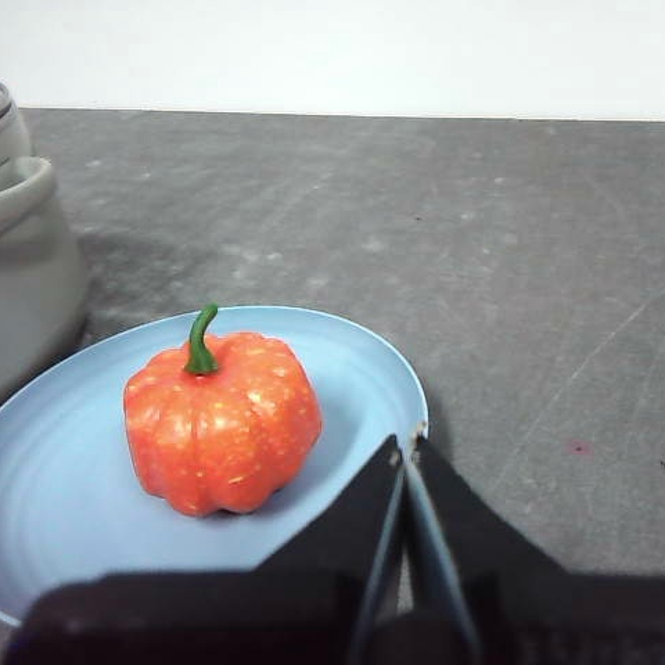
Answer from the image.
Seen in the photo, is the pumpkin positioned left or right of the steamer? right
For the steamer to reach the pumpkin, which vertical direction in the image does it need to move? down
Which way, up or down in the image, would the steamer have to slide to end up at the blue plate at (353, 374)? down
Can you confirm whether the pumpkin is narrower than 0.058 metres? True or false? False.
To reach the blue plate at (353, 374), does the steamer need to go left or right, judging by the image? right
